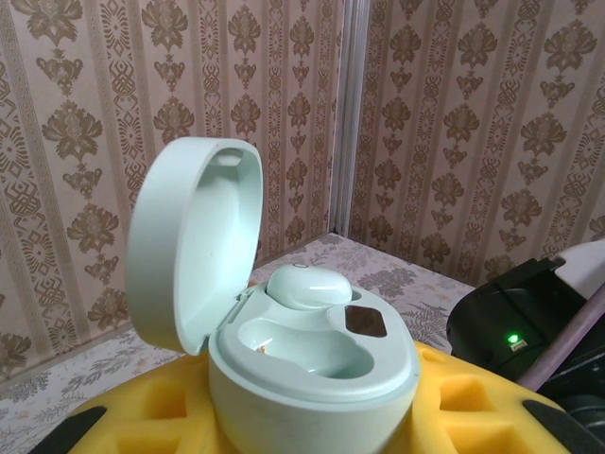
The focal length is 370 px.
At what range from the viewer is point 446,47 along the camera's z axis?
0.689m

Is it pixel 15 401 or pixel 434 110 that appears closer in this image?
pixel 15 401

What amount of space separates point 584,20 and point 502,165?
243mm

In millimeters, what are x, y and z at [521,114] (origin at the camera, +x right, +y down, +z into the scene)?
(377, -197, 638)

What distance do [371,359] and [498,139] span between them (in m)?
0.724

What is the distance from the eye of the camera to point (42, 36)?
41.4 centimetres

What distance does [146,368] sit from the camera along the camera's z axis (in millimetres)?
493

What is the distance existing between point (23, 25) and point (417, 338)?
647mm

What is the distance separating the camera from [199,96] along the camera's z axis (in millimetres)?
582

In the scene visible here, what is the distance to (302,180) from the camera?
0.837 metres

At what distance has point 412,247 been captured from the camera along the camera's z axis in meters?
0.858

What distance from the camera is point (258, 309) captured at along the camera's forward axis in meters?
0.078

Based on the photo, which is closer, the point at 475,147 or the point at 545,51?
the point at 545,51

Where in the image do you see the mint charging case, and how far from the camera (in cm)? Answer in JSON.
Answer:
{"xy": [312, 379], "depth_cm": 5.5}

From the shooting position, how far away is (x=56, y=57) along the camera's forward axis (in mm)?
429

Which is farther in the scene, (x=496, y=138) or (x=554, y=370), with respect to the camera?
(x=496, y=138)

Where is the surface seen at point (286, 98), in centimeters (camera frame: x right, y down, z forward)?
(-3.7, -25.3, 72.4)

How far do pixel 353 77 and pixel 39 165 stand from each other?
621mm
